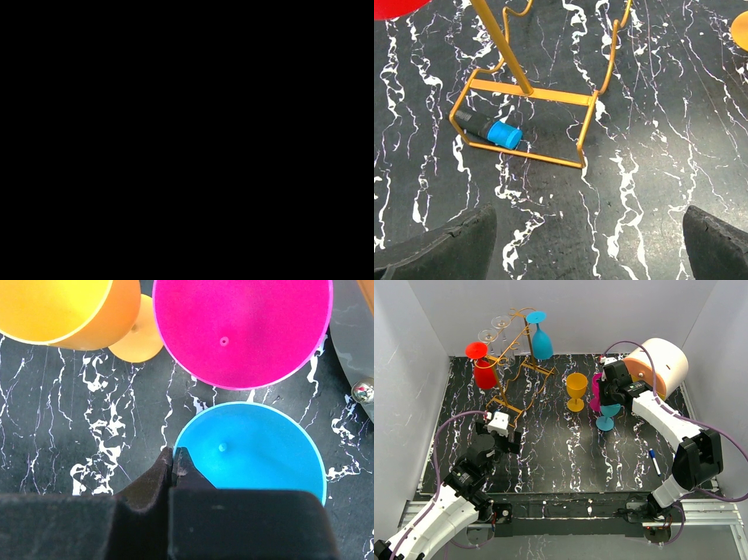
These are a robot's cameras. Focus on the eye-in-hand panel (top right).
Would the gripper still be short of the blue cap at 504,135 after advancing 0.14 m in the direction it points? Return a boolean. true
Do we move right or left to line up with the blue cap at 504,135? left
